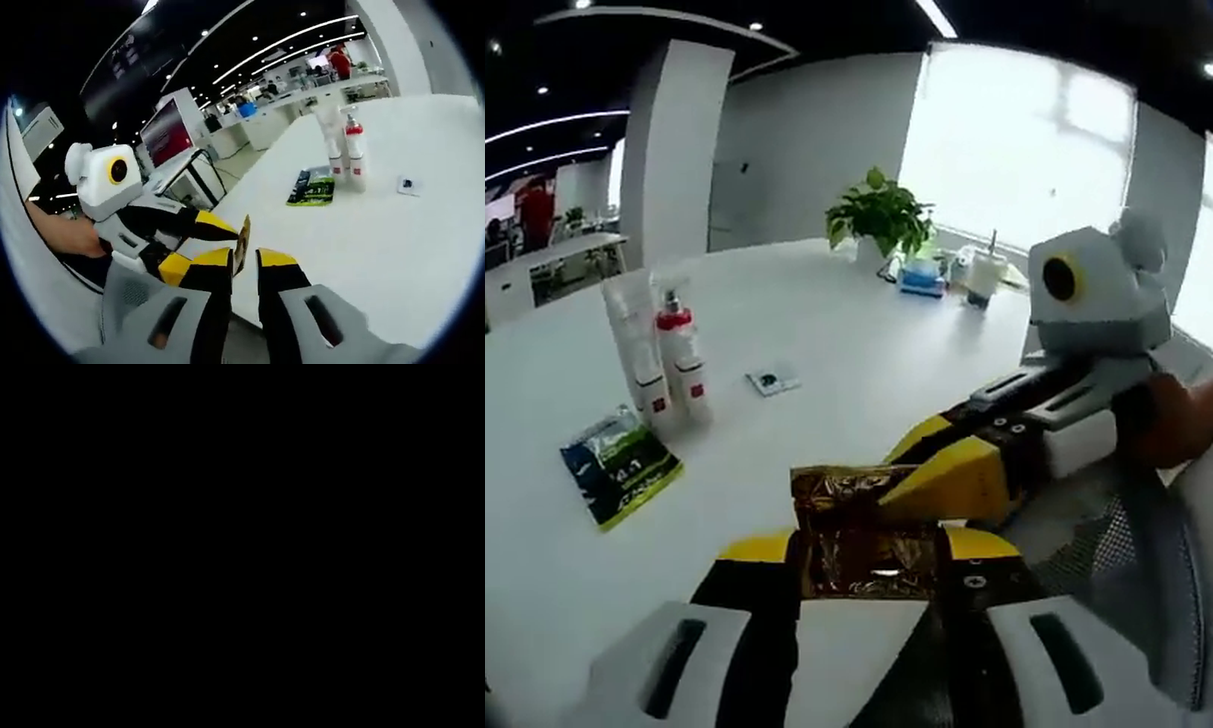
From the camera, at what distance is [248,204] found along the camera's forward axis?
45.8 cm

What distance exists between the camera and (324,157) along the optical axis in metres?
0.476

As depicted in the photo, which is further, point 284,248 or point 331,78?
point 331,78

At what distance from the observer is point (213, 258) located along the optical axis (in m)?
0.094

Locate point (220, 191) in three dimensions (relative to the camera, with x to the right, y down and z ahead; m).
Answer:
(-0.329, 0.172, 2.267)

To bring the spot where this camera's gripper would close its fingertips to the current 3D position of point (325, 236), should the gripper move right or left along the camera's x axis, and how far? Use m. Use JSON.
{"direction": "right", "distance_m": 0.133}

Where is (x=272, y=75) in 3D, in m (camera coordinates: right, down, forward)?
(1.006, -3.681, 4.767)

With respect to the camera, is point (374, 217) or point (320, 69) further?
point (320, 69)

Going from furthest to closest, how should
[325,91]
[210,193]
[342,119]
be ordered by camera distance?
[325,91] > [210,193] > [342,119]

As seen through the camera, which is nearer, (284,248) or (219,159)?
(284,248)

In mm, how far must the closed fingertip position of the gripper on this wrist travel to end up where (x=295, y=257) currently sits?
164

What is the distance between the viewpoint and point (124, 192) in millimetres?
124

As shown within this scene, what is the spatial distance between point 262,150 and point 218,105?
294.5 cm

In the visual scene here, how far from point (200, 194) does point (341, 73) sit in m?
3.850

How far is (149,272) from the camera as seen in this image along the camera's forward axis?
3.71 inches

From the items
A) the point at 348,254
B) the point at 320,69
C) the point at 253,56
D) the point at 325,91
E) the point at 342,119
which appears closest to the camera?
the point at 348,254

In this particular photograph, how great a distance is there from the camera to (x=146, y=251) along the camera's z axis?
0.322ft

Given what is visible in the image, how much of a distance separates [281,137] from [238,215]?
0.594 meters

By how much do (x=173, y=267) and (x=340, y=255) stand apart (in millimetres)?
238

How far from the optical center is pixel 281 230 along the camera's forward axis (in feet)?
1.034

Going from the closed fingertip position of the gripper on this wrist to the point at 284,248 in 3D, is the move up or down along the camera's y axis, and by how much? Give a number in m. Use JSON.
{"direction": "down", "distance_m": 0.075}

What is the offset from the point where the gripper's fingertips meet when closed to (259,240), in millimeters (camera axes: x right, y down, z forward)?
(22, 75, 195)

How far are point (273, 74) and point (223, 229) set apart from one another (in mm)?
6032

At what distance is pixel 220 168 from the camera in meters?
3.567

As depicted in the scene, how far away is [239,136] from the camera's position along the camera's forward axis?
396.3cm

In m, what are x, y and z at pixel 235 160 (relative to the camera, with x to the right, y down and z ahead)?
(-0.189, -0.396, 3.469)

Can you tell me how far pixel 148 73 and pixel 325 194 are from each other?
717 millimetres
